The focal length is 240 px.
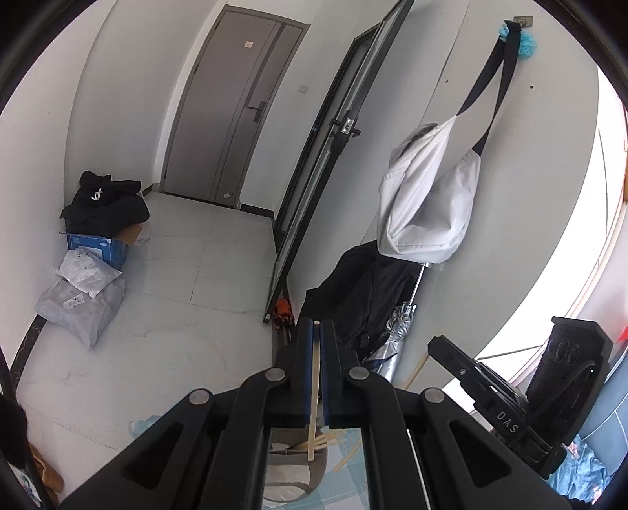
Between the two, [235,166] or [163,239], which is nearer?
[163,239]

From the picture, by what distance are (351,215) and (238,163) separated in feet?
5.504

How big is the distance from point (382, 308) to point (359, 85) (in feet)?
2.583

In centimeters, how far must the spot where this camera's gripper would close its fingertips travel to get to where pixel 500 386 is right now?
19.6

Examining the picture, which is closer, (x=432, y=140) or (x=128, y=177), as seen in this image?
(x=432, y=140)

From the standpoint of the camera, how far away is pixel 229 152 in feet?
6.614

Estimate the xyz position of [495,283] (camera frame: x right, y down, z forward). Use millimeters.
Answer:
(325, 28, 344)

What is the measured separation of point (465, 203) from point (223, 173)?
2237mm

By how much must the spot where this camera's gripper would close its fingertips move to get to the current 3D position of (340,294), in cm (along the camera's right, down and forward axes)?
(7.0, 3.2, 48.5)

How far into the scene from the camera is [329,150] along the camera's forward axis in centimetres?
82.7

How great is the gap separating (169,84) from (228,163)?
1.009 m

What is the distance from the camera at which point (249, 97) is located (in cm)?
174.4

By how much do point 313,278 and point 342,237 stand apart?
0.265 meters

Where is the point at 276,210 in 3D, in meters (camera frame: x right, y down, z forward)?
(-0.382, -0.597, 2.446)

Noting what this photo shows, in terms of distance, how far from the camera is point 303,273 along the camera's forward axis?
48.91 inches

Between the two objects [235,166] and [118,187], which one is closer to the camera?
[118,187]

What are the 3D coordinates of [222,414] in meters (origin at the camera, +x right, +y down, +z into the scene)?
(-0.030, 0.049, 0.066)

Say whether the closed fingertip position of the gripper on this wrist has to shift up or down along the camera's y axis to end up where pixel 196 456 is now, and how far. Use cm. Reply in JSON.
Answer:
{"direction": "down", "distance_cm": 1.8}

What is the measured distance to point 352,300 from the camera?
500mm

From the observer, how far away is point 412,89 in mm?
625

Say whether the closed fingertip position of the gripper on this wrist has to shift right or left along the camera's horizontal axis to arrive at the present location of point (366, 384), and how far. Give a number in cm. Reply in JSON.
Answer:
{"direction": "right", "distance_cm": 1.8}

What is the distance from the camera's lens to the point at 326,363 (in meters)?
0.088

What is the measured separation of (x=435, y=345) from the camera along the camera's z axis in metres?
0.177

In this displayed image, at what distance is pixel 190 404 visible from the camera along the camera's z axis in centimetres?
6.2

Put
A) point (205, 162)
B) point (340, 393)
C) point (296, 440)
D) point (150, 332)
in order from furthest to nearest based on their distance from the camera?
point (205, 162), point (150, 332), point (296, 440), point (340, 393)

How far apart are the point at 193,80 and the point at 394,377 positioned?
8.375ft

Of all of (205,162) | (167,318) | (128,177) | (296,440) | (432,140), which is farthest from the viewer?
(205,162)
